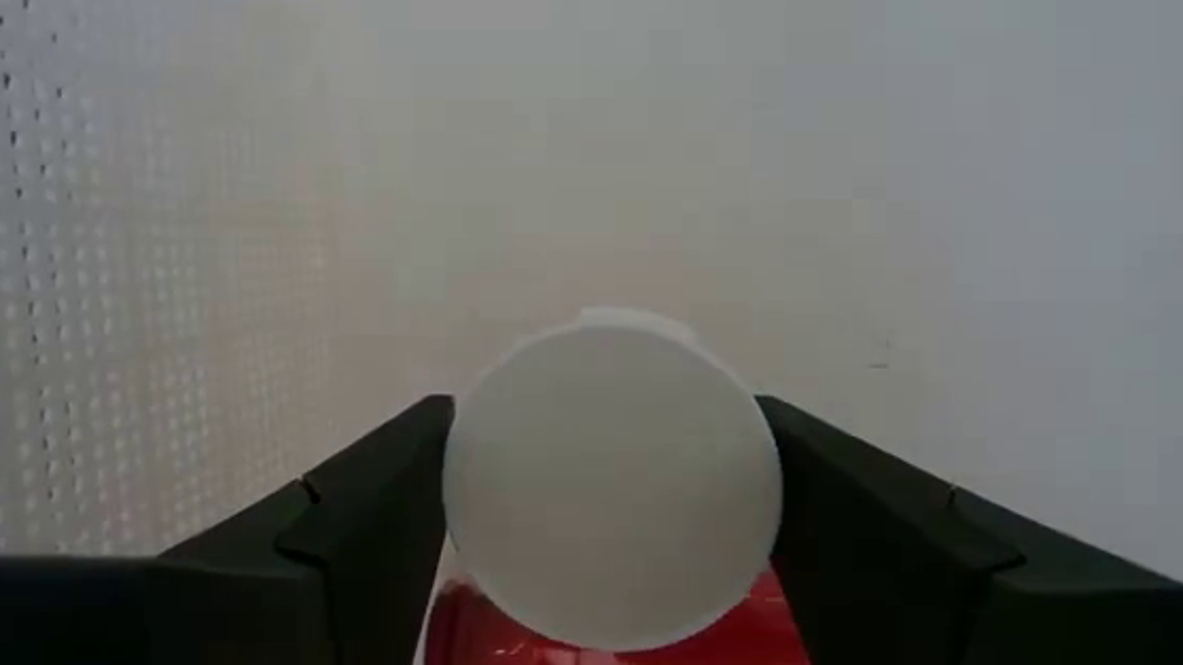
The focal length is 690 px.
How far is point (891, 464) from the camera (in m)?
0.081
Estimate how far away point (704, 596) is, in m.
0.092
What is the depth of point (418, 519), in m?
0.088
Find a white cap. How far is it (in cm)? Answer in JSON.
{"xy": [613, 469], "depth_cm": 9.2}
